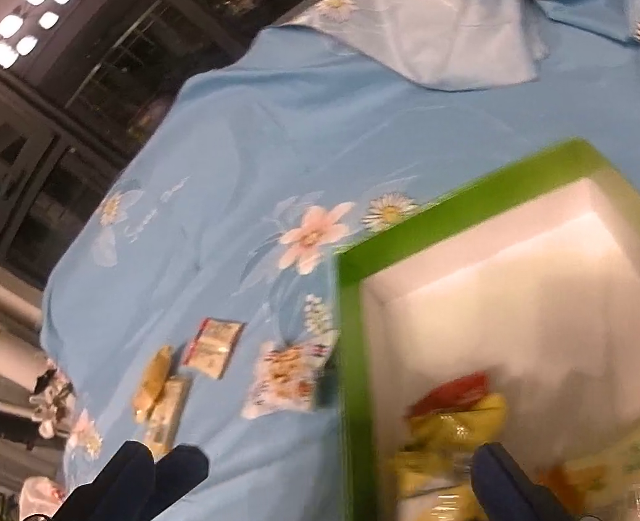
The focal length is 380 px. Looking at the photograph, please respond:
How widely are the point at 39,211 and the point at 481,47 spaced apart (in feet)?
4.728

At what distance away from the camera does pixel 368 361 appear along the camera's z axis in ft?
0.763

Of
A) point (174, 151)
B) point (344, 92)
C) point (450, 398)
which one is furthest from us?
point (174, 151)

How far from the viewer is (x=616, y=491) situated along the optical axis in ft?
0.358

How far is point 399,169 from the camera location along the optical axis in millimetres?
423

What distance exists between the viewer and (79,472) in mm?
513

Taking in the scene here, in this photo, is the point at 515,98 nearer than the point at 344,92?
Yes

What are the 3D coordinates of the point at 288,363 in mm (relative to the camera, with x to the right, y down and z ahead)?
(-26, 85, 305)

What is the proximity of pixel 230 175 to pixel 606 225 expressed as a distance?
53.6 centimetres

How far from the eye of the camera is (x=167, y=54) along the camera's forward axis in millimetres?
1058

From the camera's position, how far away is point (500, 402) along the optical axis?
0.170m

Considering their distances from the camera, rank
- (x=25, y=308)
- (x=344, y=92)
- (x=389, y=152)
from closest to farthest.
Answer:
(x=389, y=152)
(x=344, y=92)
(x=25, y=308)

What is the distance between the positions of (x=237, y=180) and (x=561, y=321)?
1.702 ft

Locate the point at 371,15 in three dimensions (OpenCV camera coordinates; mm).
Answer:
(77, -374, 483)

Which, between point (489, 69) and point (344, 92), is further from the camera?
point (344, 92)

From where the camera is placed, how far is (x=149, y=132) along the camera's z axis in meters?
1.195

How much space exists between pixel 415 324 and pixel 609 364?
0.148 m

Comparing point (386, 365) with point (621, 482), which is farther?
point (386, 365)

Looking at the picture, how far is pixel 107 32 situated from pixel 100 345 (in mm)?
994

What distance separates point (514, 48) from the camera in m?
0.382

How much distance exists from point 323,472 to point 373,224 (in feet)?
0.793

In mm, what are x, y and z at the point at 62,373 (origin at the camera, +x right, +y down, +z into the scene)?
(-675, 265, 796)

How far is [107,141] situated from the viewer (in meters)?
1.121
